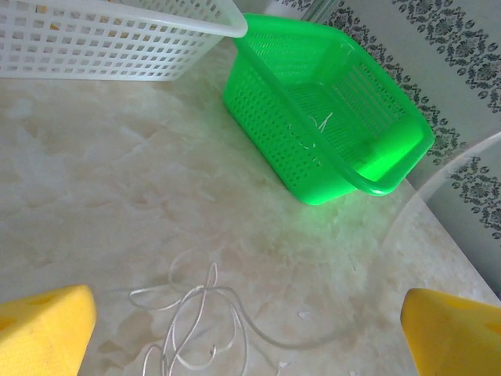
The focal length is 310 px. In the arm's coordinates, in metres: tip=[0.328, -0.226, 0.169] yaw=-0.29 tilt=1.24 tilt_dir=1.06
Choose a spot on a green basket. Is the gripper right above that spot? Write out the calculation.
Green basket: pixel (266, 117)
Spot straight below the gripper: below the image
Gap right in the image ≈ 0.081 m
Gap up in the image ≈ 0.255 m
Image right, in the arm's axes = (cos(yaw), sin(yaw)) = (cos(-0.29), sin(-0.29)) = (0.958, -0.286)
Image up, in the arm's axes = (-sin(yaw), cos(yaw)) = (0.286, 0.958)
Move = gap right × image right + gap up × image up = 0.081 × (0.958, -0.286) + 0.255 × (0.286, 0.958) = (0.151, 0.221) m
Goal = tip + move = (0.328, -0.226) + (0.151, 0.221) = (0.479, -0.005) m
Distance to move = √(0.151² + 0.221²) = 0.268 m
Lined up (within 0.02 m)? 0.268 ≥ 0.02, so no
